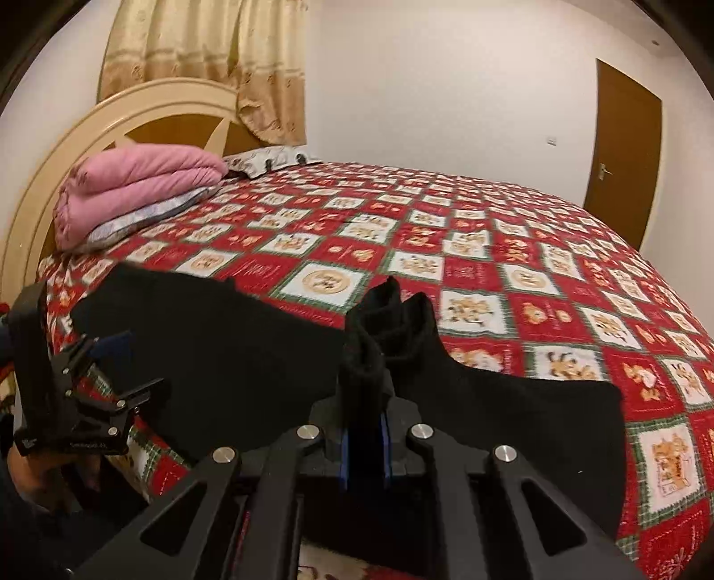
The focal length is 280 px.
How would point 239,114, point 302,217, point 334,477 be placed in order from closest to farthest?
point 334,477 → point 302,217 → point 239,114

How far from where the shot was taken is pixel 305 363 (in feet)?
0.661

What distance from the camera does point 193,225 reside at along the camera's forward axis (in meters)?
0.505

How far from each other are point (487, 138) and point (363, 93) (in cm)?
110.4

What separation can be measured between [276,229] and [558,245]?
0.582 m

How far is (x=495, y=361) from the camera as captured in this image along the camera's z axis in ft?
0.694

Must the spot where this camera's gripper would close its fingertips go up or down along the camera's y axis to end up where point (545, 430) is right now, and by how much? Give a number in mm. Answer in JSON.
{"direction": "down", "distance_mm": 45}

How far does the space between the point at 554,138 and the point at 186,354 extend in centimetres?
268.5

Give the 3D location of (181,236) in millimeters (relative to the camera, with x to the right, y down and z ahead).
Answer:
(-357, -142, 453)

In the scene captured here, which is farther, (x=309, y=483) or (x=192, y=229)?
(x=192, y=229)

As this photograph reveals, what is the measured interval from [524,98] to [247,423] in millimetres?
2638

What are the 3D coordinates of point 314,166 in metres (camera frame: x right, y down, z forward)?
(-0.238, -0.738, 1.292)

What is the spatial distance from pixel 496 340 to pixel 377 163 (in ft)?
7.597

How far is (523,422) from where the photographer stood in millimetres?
144

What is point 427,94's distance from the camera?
1.700m

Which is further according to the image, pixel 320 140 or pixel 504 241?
pixel 320 140

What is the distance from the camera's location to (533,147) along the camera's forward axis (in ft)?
5.483

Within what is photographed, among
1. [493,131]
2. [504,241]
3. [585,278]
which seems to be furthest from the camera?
[493,131]

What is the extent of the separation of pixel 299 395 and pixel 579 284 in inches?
16.98

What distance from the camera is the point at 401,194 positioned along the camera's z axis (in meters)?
0.720

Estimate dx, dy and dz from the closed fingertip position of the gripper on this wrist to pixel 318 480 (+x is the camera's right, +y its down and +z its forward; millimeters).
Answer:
(-12, 9, -68)

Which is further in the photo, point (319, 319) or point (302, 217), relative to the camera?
point (302, 217)

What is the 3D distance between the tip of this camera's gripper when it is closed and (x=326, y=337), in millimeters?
96

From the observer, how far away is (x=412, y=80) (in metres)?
1.655

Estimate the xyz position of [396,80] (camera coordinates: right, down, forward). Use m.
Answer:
(0.301, -1.882, 1.688)

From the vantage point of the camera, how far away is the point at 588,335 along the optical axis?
0.219 metres

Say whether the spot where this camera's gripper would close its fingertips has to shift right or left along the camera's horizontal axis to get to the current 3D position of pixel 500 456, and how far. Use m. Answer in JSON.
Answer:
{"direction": "right", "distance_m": 0.037}
